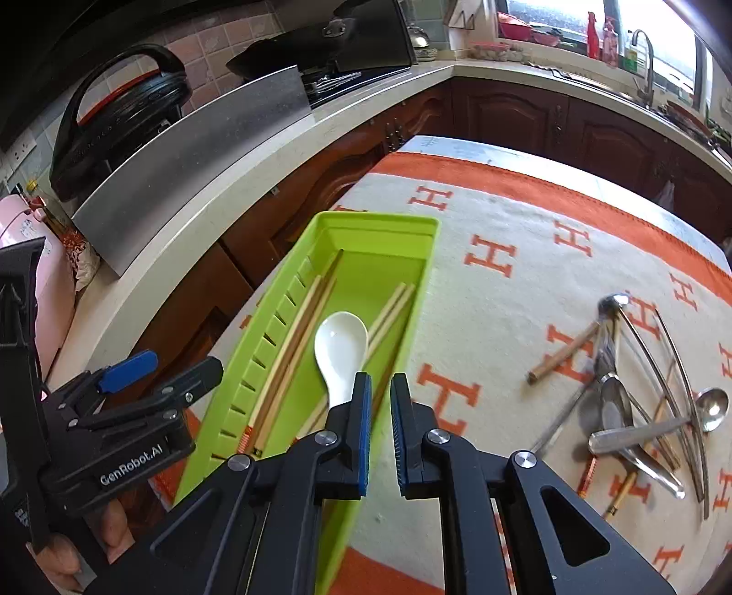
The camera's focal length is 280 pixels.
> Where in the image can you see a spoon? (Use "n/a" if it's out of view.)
<341, 343>
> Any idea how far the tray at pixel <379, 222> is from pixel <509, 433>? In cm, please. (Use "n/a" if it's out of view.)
Approx. 20 cm
